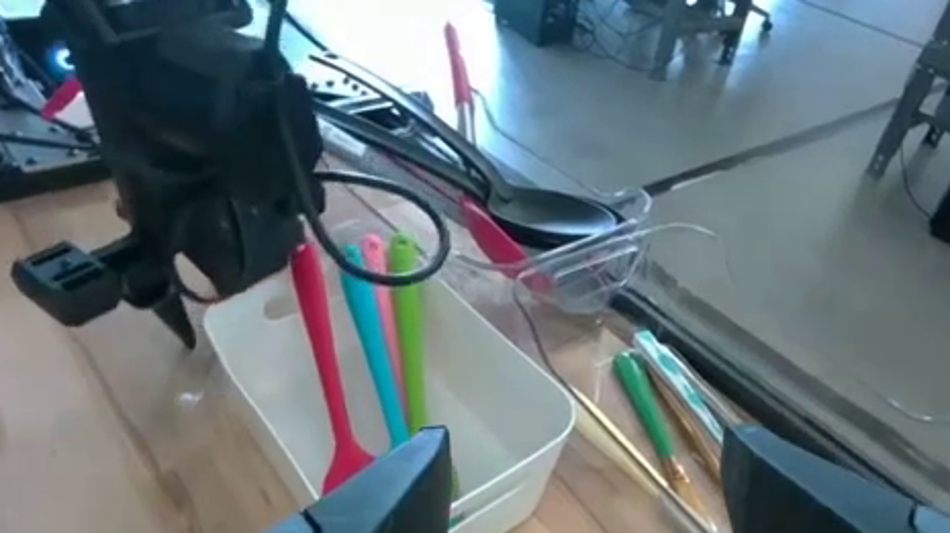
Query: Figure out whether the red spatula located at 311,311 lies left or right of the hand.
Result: Left
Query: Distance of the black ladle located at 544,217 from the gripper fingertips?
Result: 38 cm
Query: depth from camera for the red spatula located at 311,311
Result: 40 cm
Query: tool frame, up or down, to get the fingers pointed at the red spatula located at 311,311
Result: Down
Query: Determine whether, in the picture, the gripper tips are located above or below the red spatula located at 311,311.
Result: Below
